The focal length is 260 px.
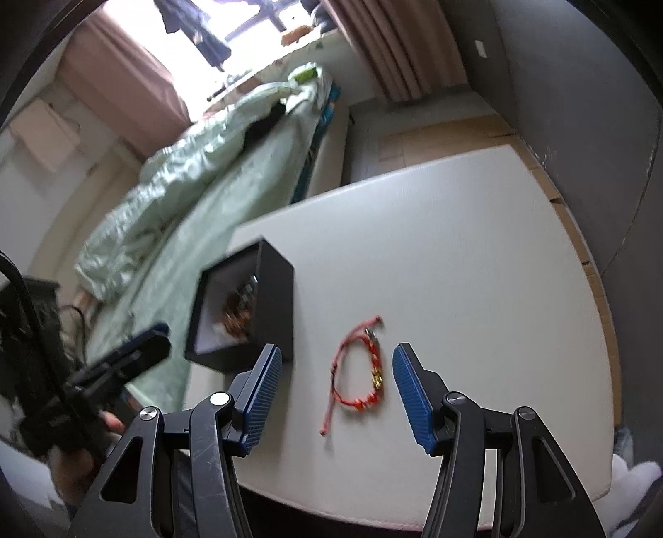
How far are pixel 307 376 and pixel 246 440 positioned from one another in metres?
0.15

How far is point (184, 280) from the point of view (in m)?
0.42

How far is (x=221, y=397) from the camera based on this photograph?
0.242 feet

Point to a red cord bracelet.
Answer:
(358, 372)

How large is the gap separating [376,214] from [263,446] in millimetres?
257

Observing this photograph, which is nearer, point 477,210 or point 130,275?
point 477,210

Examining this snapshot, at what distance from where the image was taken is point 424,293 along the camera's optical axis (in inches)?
7.76

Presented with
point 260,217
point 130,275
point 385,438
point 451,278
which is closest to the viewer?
point 385,438

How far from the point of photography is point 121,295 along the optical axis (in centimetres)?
69.9

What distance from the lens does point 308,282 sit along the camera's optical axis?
26.6 centimetres

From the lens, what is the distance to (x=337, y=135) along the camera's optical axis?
3.310 feet

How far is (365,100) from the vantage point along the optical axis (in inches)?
53.01

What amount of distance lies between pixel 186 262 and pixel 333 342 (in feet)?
1.30

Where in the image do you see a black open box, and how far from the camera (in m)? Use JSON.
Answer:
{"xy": [273, 298], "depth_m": 0.233}

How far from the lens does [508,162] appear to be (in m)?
0.21

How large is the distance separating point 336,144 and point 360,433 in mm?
1064

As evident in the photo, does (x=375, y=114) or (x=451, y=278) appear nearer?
(x=451, y=278)

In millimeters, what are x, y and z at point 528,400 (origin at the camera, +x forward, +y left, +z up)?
(116, -125, -74)

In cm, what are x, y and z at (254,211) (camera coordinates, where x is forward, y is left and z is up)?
(47.3, 15.7, 14.5)
